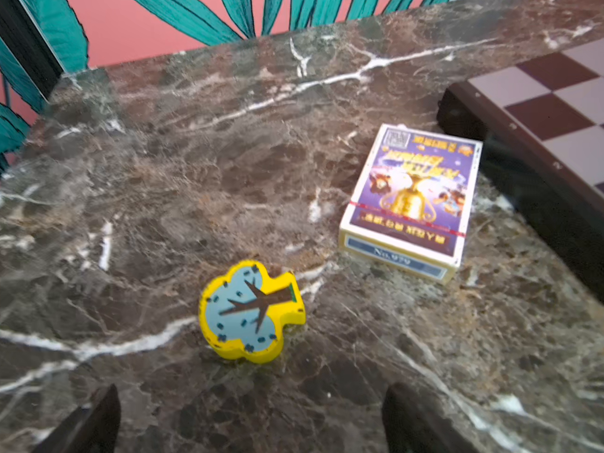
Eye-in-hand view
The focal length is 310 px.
<question>Tell me the distance between the camera and the spot at pixel column 346, row 427.</question>
<answer>about 14.7cm</answer>
<question>How far is the spot at pixel column 383, row 279 from where the picture was taken?</question>
<answer>about 18.5cm</answer>
<question>Compare the depth of the spot at pixel column 443, row 75 and the spot at pixel column 265, row 423. Which is farther?</question>
<answer>the spot at pixel column 443, row 75</answer>
<question>please estimate depth for the spot at pixel column 457, row 442</question>
<answer>about 7.6cm</answer>
<question>Which of these is closer to the viewer: the spot at pixel column 146, row 451 or the spot at pixel column 345, row 288?</question>
<answer>the spot at pixel column 146, row 451</answer>
